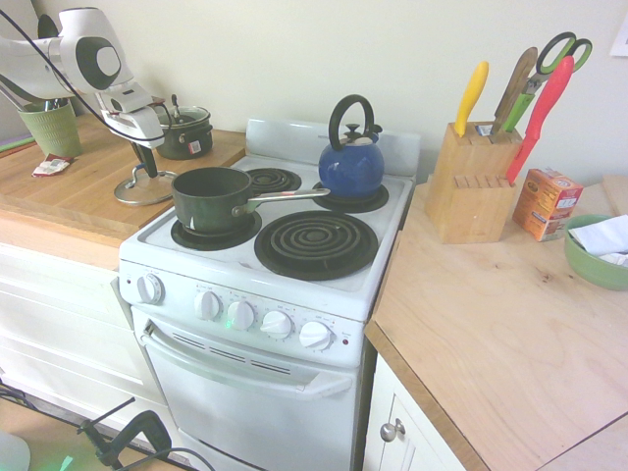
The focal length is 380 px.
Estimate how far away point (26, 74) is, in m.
0.64
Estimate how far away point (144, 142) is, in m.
0.78
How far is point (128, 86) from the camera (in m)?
0.76
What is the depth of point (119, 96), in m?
0.74
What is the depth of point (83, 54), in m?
0.63
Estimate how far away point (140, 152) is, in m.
0.85
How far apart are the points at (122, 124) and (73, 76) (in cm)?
17.9
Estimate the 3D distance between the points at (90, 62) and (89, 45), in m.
0.03
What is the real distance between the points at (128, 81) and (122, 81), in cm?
1.2
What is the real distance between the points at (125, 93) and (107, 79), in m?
0.07
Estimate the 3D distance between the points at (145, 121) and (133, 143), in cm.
11.8
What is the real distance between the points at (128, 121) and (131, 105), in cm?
6.6
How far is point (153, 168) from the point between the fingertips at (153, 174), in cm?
2.1
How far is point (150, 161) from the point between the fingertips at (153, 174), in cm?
3.9
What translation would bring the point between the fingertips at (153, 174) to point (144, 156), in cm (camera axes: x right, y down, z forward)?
0.0, -3.2, -4.7
